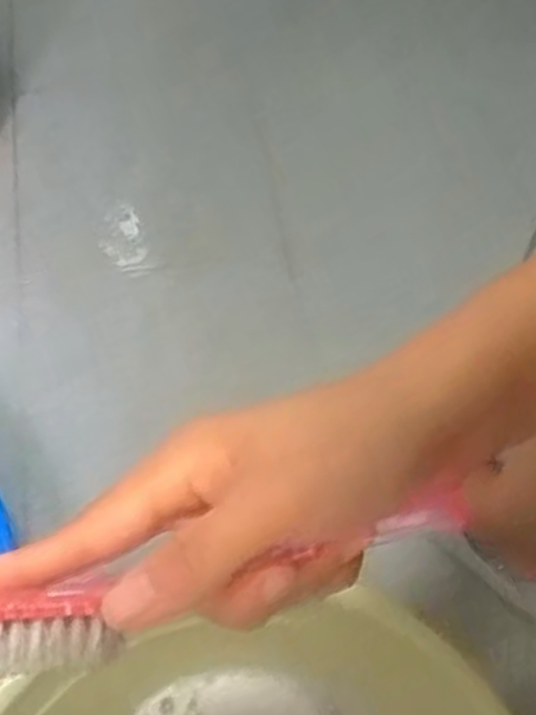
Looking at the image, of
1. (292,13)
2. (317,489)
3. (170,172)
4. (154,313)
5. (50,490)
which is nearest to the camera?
(317,489)

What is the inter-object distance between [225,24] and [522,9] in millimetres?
432

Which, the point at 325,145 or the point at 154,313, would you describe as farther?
the point at 325,145

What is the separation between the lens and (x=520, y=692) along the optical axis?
75.8 cm

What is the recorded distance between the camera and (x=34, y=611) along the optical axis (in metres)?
0.256

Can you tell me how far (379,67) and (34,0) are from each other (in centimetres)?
48.8

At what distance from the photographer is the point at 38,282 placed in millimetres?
891

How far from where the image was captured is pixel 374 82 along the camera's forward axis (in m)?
1.181

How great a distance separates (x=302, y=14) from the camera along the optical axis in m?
1.162

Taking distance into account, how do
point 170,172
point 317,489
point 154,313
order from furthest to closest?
point 170,172 > point 154,313 > point 317,489

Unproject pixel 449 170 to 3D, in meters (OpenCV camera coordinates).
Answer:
(0.258, -0.267, 1.170)

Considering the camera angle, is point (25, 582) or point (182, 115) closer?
point (25, 582)

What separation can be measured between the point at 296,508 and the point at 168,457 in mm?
49

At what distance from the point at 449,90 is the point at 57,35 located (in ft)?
1.815

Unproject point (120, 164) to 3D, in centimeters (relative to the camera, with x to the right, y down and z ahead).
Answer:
(-18.5, -24.2, 103.0)

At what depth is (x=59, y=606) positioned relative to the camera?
10.12 inches

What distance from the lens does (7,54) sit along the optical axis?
1019 mm

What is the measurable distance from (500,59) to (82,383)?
76.6 centimetres

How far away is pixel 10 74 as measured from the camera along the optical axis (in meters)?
1.042

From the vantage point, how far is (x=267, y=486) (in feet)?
0.815

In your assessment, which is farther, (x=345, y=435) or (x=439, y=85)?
(x=439, y=85)

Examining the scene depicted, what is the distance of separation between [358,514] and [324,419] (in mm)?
30

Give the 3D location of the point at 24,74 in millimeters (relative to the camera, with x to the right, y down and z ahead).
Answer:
(-316, -367, 1056)
